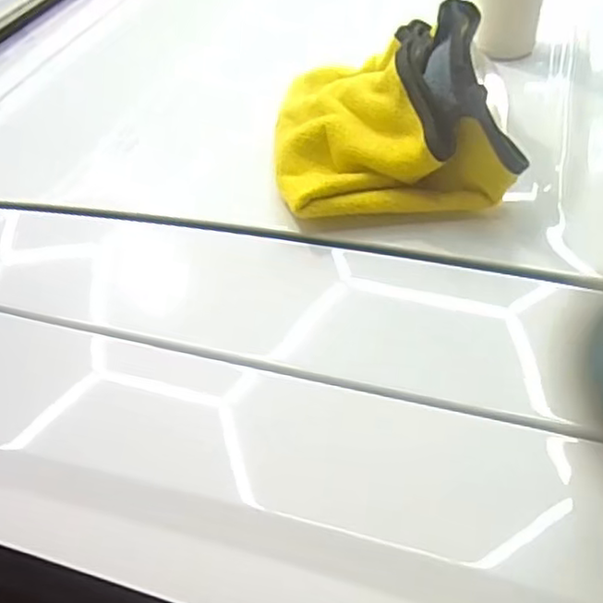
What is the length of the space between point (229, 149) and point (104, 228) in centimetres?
68.9

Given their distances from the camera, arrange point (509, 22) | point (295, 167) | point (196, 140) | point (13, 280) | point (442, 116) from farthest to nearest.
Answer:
point (13, 280) > point (196, 140) > point (509, 22) > point (295, 167) > point (442, 116)

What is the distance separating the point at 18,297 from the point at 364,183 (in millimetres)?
963

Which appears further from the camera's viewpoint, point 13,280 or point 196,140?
point 13,280

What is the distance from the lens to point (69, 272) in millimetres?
1398

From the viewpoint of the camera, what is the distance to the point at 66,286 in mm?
1392

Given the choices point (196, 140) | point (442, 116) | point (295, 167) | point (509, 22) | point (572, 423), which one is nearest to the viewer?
point (572, 423)

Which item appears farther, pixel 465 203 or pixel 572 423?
pixel 465 203

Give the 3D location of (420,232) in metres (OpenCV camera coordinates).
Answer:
(0.075, -0.043, 0.411)

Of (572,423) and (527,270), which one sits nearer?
(572,423)

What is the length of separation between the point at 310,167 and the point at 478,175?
111 mm

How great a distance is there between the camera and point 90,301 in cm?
143.6

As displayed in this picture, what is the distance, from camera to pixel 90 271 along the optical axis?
1.437 m

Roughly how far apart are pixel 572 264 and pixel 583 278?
0.012 m

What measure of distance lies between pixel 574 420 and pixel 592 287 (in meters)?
0.082

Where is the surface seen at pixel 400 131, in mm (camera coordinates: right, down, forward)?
(61, -106, 408)

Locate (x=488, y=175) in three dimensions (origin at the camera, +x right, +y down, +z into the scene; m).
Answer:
(0.116, -0.078, 0.408)

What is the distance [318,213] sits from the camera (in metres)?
0.411

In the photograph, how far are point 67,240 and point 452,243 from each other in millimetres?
1143

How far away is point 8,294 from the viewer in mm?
1180

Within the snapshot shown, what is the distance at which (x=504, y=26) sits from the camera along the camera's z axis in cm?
55.9

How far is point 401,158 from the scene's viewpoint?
397 millimetres

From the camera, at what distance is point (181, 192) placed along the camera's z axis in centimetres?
83.9
